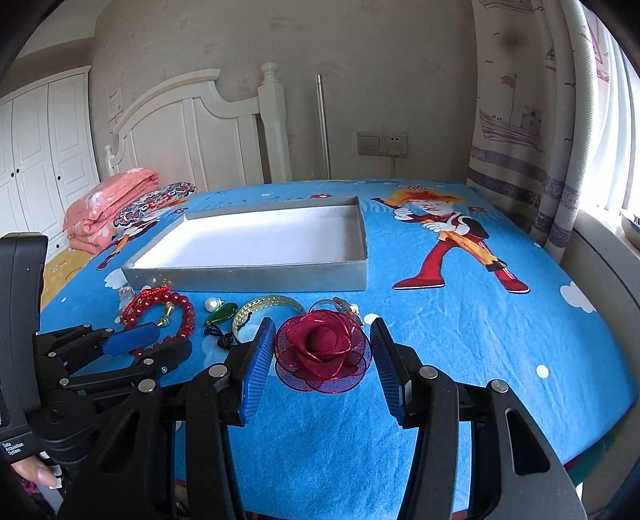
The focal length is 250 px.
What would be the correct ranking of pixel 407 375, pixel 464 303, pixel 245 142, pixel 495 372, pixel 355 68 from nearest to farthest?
pixel 407 375, pixel 495 372, pixel 464 303, pixel 355 68, pixel 245 142

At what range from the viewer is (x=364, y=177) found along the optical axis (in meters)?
0.862

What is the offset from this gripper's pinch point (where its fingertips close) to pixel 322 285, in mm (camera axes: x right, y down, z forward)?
(0, -18, 91)

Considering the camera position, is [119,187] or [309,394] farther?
[119,187]

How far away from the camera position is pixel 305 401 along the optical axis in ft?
0.448

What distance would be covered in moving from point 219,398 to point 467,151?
923 millimetres

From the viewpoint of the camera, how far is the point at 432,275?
0.758 ft

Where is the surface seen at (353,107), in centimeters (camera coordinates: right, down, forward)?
(10.9, -55.2, 73.6)

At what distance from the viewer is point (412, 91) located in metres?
0.640

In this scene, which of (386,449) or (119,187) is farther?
(119,187)

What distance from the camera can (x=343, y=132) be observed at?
79.7 centimetres

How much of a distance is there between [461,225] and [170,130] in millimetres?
1322

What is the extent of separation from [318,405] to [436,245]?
232mm

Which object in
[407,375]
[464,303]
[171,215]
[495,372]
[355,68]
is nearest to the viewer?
[407,375]

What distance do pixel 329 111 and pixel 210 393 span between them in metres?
0.923

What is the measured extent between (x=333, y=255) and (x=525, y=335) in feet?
0.700

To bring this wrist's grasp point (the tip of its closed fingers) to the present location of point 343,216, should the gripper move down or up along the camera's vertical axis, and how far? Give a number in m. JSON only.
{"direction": "up", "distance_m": 0.107}

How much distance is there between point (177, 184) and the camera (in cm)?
85.7

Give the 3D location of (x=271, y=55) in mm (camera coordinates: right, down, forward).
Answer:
(-199, -815, 690)

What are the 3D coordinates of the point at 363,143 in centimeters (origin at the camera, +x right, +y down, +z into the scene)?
(14.6, -42.9, 79.8)

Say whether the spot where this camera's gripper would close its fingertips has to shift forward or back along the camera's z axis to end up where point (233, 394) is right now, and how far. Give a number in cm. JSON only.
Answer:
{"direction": "back", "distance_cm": 6.3}

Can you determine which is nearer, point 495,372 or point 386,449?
point 386,449

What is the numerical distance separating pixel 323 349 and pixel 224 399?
0.049m

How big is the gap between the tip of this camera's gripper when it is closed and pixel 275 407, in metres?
0.061

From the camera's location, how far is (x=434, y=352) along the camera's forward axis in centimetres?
15.6

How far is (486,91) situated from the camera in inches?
15.10

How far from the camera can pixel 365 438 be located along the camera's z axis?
0.112m
